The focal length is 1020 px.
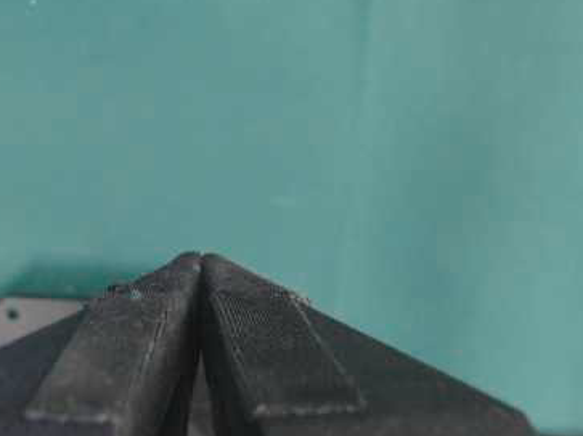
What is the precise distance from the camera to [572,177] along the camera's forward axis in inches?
17.50

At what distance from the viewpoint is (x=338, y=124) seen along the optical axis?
42.5cm

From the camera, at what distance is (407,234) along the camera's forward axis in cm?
43.9

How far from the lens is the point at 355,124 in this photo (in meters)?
0.427

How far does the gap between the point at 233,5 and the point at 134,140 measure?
0.067m

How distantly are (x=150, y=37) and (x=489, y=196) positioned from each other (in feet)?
0.513

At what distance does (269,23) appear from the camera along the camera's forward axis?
0.413 meters

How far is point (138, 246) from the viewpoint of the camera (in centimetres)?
42.4

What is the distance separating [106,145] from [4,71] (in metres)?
0.050

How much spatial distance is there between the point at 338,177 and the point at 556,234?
3.86 inches

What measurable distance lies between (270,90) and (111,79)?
6.5 cm

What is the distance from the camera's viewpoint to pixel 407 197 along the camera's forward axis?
436 millimetres

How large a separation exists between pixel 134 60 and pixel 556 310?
211mm

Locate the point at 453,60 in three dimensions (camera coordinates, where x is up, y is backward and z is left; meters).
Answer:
(0.064, -0.427, -0.066)

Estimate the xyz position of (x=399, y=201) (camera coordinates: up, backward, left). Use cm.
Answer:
(0.7, -43.6, -4.5)

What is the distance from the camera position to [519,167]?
1.445 ft

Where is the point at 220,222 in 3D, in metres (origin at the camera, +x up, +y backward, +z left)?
(-0.002, -0.427, 0.029)

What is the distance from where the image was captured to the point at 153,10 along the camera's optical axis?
15.95 inches
